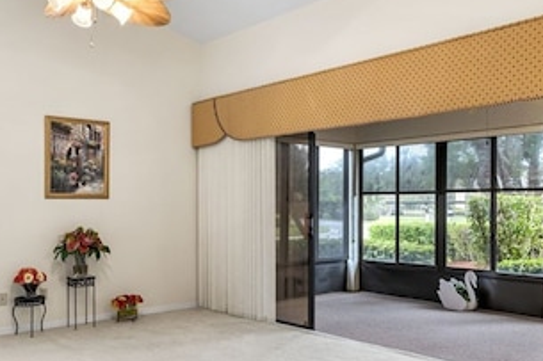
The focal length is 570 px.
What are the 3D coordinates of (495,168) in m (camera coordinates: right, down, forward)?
(3.00, -0.16, 7.62)

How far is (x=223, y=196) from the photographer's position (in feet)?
22.8

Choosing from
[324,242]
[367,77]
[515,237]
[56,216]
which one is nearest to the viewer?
[367,77]

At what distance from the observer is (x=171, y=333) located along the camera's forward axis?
19.1ft

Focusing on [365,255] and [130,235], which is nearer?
[130,235]

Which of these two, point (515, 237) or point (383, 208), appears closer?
point (515, 237)

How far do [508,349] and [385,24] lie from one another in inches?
125

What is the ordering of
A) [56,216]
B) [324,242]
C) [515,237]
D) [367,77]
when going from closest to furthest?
[367,77] < [56,216] < [515,237] < [324,242]

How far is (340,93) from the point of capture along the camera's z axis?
549 cm

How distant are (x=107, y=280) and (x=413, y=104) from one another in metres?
3.94

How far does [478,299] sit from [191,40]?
4.99 meters

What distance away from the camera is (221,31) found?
6.93 m

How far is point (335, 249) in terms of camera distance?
901 cm

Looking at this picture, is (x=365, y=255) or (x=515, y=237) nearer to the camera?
(x=515, y=237)

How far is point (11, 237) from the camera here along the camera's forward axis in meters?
5.89

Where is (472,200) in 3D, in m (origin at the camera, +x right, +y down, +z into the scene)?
(2.78, 0.28, 7.84)

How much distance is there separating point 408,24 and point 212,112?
280 cm

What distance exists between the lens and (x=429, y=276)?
26.7 ft

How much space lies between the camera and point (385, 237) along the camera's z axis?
8939mm

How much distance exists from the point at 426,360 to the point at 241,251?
260 centimetres

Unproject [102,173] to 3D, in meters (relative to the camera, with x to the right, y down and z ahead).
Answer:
(-1.91, -0.07, 6.54)

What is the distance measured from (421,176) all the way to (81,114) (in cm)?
486

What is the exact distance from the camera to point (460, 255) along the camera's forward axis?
26.1 feet
